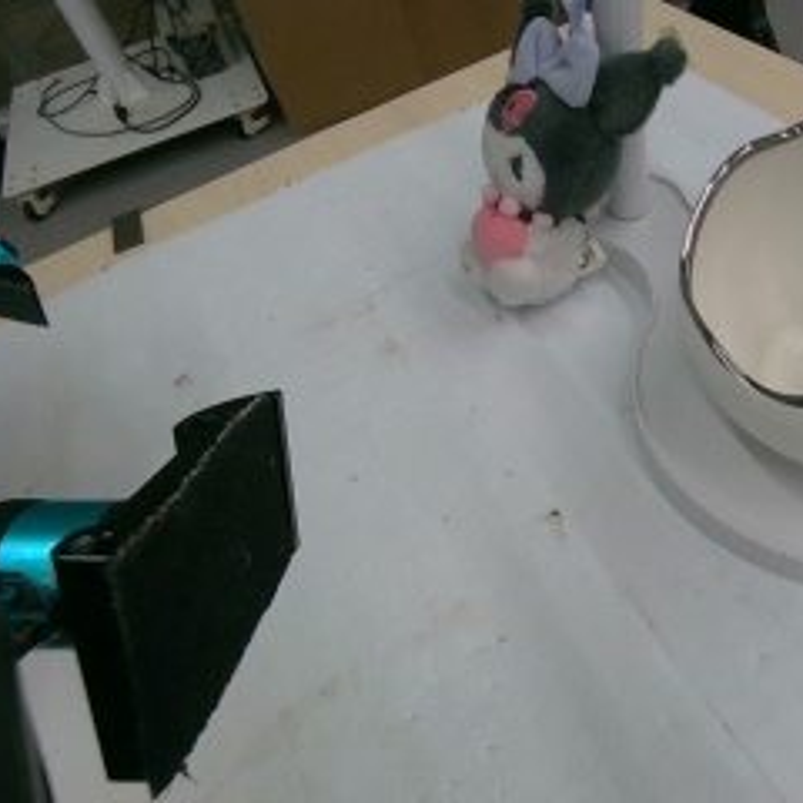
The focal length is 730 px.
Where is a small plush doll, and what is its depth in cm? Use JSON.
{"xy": [577, 102], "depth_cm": 28.6}
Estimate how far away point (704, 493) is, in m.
0.258
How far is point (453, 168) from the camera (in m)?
0.445
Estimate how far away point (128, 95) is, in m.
1.832
